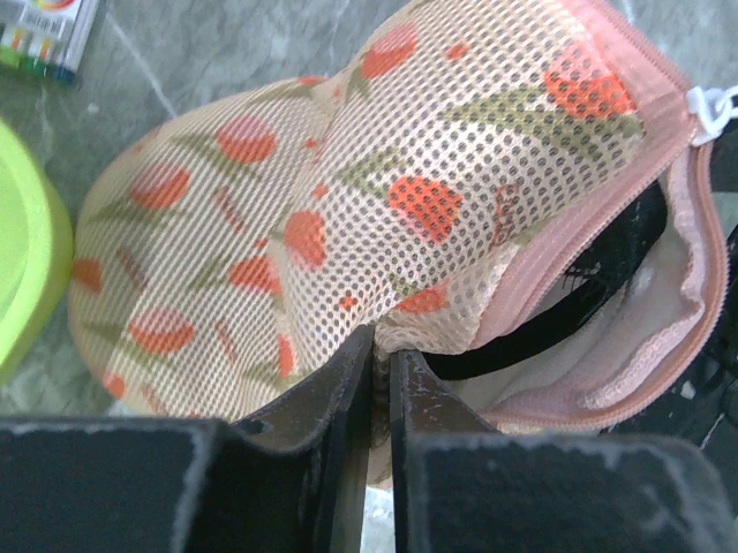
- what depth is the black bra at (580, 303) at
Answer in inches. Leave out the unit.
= 5
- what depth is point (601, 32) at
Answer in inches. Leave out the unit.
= 4
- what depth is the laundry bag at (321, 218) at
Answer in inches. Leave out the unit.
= 6
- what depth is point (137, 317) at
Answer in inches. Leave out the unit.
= 9
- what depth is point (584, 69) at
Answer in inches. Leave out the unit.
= 4
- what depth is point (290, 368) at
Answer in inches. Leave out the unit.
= 7
